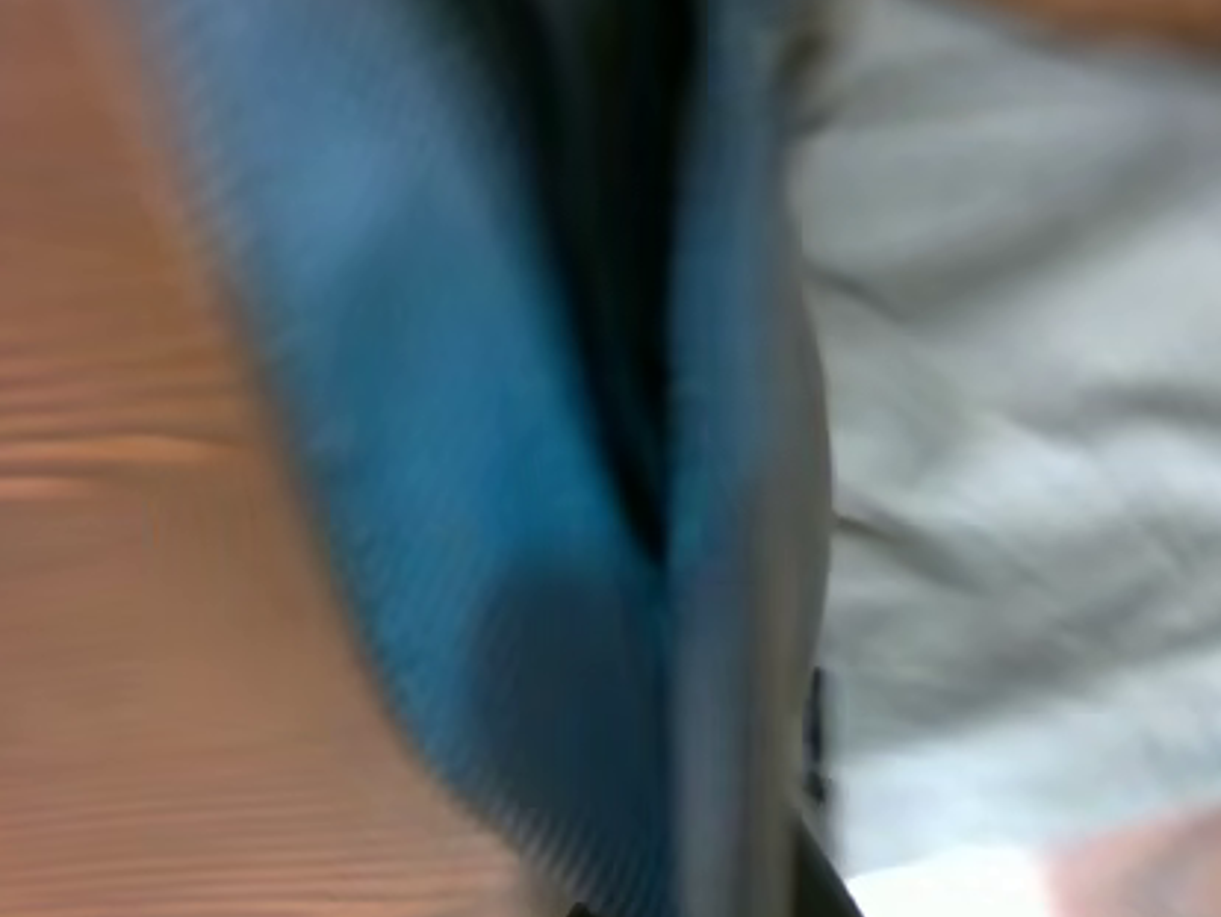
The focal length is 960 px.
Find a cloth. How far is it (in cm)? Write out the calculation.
Position in the image: (1184, 281)
Edge pixels: (1173, 809), (1194, 61)
Apparent size = √((1194 − 1173)² + (809 − 61)²) = 748 px
True size ≈ 24.6 cm
Distance from the camera = focal length × true size / apparent size = 960 × 24.6 / 748 = 31.6 cm
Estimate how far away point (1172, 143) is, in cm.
28.8
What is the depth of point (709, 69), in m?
0.283
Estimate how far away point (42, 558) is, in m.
0.346
